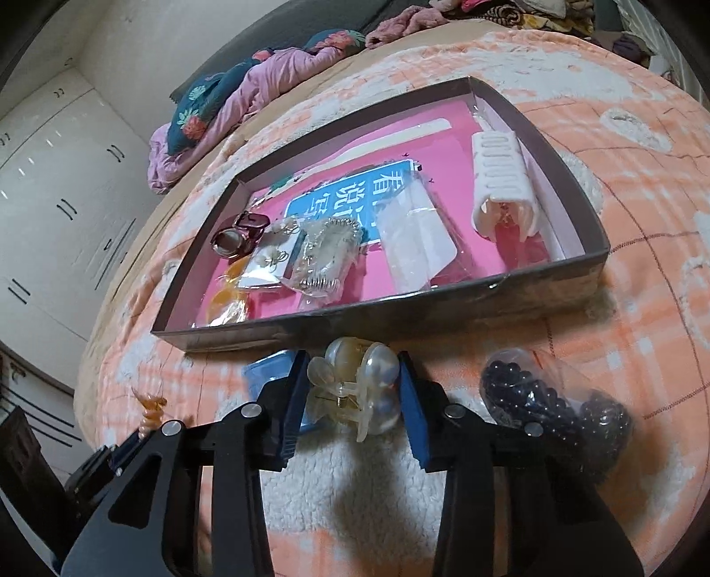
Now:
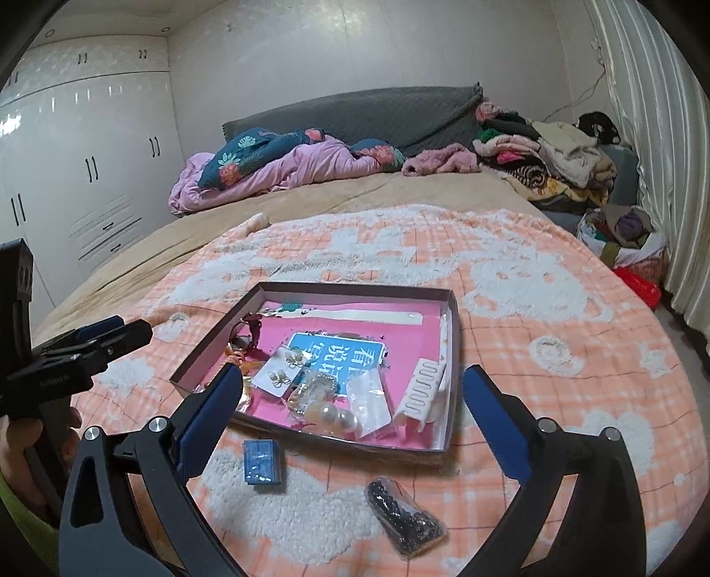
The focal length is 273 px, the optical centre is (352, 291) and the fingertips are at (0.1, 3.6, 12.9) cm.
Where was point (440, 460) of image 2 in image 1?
[594, 282]
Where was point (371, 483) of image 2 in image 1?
[488, 369]
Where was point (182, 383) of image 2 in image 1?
[169, 327]
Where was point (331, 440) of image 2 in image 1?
[380, 307]
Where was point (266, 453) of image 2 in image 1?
[278, 375]
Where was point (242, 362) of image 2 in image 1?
[231, 265]
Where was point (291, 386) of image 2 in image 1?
[292, 258]
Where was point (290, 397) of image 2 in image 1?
[294, 271]
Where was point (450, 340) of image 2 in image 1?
[501, 124]
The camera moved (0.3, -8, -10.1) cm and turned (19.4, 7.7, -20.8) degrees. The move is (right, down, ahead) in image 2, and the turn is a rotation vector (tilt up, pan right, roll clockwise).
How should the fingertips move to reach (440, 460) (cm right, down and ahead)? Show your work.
In image 1: (594, 282)
Lens distortion: too large to triangulate
Estimated depth ≈ 17.6 cm
Right of the camera ≈ 6.9 cm
Down from the camera ≈ 13.2 cm
From the fingertips = (right, down, depth) − fingertips = (6.9, 13.2, 17.6) − (0.1, 3.6, 12.9) = (6.8, 9.6, 4.7) cm
Between the fingers? no
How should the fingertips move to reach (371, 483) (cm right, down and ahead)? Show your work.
In image 1: (488, 369)
Lens distortion: too large to triangulate
Estimated depth ≈ 17.5 cm
Right of the camera ≈ 1.4 cm
Down from the camera ≈ 15.0 cm
From the fingertips = (right, down, depth) − fingertips = (1.4, 15.0, 17.5) − (0.1, 3.6, 12.9) = (1.3, 11.4, 4.6) cm
Between the fingers? no
